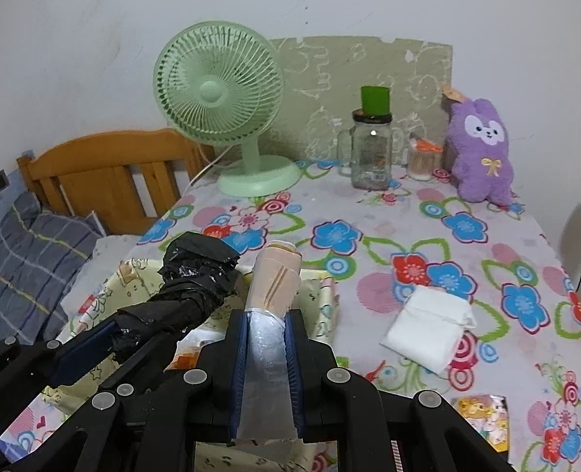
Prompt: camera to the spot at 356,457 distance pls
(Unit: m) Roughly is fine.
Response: 0.05 m or so.

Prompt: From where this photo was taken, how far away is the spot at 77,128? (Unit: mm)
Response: 743 mm.

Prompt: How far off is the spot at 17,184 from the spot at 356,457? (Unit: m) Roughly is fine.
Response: approx 1.48 m

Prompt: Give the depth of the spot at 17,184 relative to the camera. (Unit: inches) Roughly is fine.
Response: That's 34 in.

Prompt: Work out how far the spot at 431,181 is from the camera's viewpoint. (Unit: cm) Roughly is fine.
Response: 56 cm.

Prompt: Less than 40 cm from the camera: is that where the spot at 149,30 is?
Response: no

